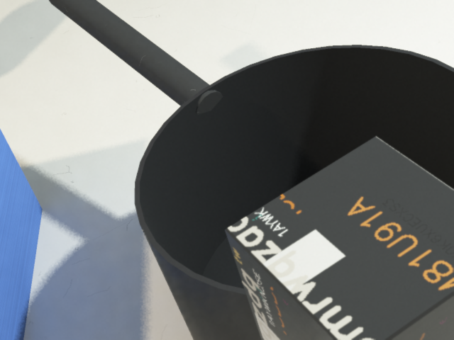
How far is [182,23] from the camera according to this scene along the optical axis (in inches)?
32.29

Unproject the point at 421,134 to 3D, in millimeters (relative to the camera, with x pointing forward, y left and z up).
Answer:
(541, -123, 22)

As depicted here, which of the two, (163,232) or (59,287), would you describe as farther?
(59,287)

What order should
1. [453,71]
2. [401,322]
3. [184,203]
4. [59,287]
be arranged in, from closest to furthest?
[401,322]
[453,71]
[184,203]
[59,287]

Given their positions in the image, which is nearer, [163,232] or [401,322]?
[401,322]

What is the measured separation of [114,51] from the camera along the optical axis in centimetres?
57.6

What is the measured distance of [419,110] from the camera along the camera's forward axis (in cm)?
52.9

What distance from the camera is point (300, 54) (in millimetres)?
534

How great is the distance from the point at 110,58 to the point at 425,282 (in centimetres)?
59.2

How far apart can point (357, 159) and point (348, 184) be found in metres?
0.013

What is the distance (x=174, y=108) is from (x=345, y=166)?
0.433 meters

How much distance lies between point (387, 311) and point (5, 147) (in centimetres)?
41.8

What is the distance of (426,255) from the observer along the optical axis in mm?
261

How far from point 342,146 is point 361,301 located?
0.332 meters

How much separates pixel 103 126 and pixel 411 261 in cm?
49.5

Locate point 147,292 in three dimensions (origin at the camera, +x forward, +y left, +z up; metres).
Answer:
(0.570, 0.053, -0.082)

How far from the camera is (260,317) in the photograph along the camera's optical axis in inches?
12.28

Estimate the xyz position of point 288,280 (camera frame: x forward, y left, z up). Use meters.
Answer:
(0.266, -0.019, -0.035)

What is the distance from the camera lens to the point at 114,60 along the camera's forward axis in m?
0.799

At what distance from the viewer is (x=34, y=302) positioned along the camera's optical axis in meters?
0.588

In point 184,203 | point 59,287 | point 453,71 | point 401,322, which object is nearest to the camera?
point 401,322

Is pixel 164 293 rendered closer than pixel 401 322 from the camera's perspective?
No

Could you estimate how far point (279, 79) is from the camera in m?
0.544
